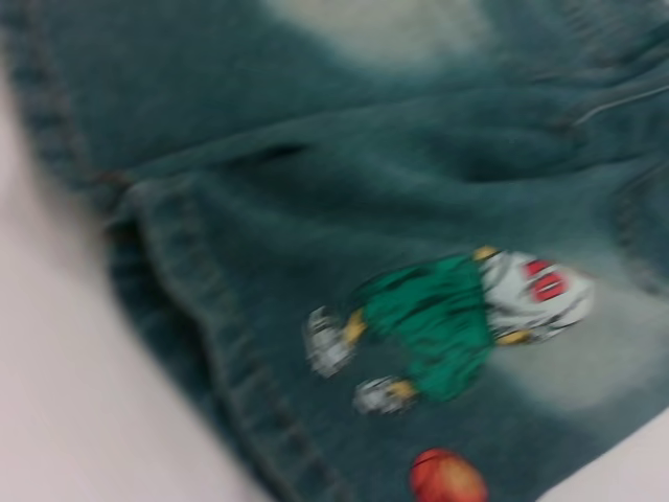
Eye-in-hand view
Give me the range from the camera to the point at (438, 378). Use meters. approx. 0.264 meters
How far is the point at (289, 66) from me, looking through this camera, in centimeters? approx. 29.3 centimeters
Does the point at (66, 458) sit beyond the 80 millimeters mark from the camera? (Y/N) Y
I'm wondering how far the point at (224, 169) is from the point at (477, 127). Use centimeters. approx. 14.9 centimeters
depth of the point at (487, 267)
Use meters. approx. 0.294 meters
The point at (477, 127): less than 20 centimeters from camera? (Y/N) N
